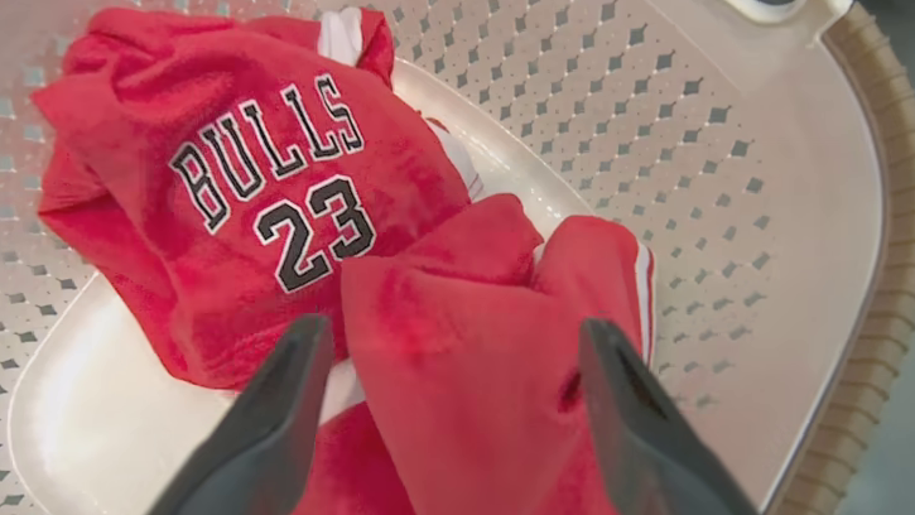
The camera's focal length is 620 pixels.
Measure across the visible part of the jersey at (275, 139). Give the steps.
Real span ≈ 13.8 cm
Edges: (107, 278), (393, 43)
Span in pixels = √((393 − 107)² + (278 − 43)²) = 370 px
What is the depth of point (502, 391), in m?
0.155
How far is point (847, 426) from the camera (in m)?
0.152
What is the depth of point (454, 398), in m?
0.155
